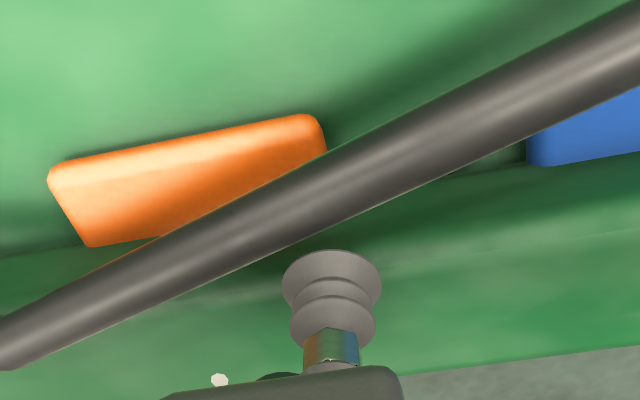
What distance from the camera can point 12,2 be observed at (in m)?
0.146

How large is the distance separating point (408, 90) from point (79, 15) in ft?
0.313

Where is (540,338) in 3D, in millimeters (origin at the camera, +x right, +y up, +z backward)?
(68, -43, -165)

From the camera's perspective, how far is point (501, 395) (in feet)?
5.548

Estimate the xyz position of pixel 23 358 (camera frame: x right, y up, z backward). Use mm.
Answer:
(-80, -43, -145)

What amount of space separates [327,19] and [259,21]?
0.019 metres

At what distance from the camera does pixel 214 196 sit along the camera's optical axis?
0.169m

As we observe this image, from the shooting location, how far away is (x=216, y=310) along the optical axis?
159 mm

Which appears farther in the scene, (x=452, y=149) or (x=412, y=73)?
(x=412, y=73)

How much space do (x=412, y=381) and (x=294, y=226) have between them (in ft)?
5.438

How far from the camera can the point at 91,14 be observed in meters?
0.147

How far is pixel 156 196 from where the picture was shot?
169mm

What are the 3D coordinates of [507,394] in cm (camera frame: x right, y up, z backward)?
(59.1, -61.3, -168.8)

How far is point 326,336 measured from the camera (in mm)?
113

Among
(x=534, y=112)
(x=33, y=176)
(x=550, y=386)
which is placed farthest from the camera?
(x=550, y=386)

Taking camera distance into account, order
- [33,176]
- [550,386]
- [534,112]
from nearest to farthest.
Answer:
[534,112], [33,176], [550,386]

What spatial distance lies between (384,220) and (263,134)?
0.044 meters

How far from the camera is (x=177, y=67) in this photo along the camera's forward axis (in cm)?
15.6

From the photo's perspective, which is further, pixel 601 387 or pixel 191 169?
pixel 601 387

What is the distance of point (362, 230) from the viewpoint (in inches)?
6.18

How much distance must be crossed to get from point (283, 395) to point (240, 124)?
11.6 centimetres

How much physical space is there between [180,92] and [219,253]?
6.2cm

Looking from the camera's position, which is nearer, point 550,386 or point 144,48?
point 144,48
